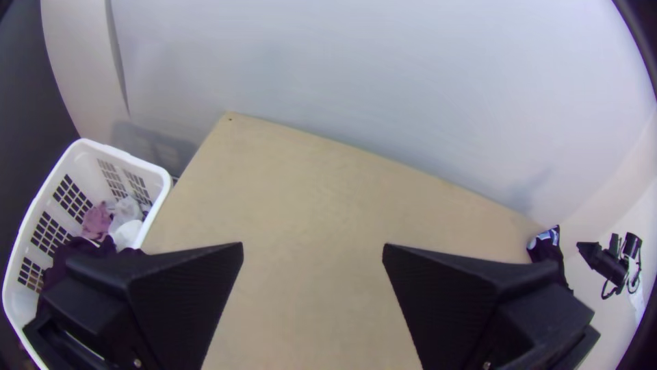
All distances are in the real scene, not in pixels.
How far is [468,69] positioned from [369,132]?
0.277 meters

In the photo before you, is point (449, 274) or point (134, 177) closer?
point (449, 274)

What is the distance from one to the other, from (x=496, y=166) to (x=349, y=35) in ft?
1.761

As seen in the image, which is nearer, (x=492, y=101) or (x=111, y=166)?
(x=492, y=101)

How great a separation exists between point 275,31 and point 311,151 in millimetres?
267

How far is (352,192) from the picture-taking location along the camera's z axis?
47.3 centimetres

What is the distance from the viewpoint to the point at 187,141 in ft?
2.113

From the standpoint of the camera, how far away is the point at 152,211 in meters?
0.359

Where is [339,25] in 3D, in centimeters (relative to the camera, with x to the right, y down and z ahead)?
(5.0, -29.6, 34.9)

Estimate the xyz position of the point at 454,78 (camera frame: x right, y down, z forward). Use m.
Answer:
(0.293, -0.227, 0.380)

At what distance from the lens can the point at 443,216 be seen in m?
0.492

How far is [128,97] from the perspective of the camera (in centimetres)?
52.8

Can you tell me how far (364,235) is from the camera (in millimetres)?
423

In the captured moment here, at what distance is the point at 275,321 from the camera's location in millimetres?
308

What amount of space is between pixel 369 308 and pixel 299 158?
32.4 cm

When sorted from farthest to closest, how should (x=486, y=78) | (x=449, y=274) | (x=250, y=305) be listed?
1. (x=486, y=78)
2. (x=250, y=305)
3. (x=449, y=274)

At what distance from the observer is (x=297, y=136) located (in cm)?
53.4
